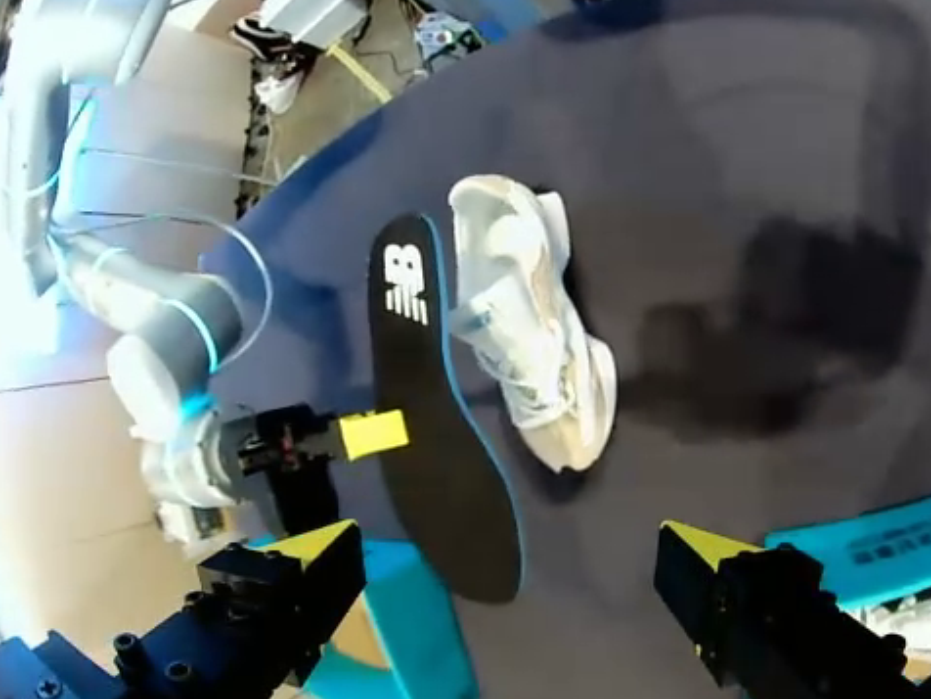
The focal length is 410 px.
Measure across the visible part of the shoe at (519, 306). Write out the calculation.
True span ≈ 27.1 cm
Endpoints: (477, 176), (574, 470)
Span in pixels = √((574 − 477)² + (470 − 176)²) = 310 px
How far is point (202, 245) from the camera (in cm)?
174.0
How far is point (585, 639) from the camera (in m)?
0.43
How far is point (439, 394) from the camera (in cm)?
24.0
